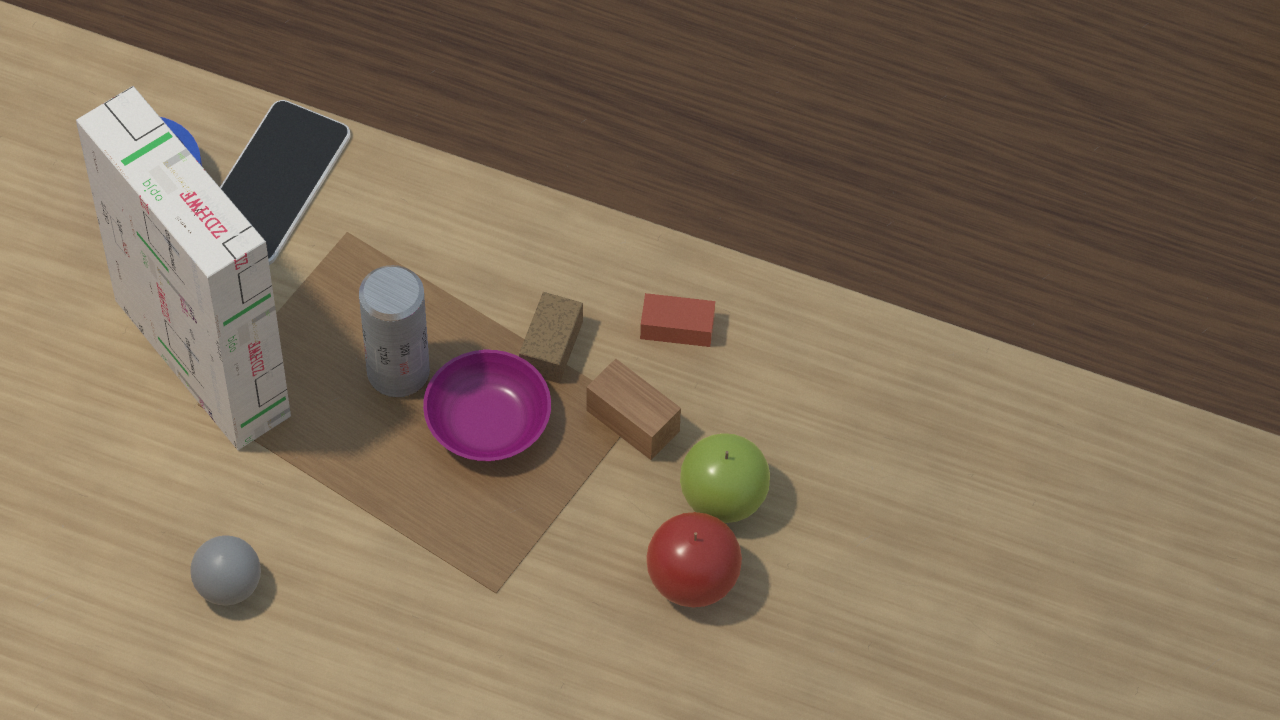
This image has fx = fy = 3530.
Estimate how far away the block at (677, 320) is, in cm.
297.5
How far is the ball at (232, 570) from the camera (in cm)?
282.4
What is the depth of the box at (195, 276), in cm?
299.2
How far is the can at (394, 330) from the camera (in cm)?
291.4
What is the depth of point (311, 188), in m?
3.071
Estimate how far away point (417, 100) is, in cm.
394.1
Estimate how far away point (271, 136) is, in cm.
309.8
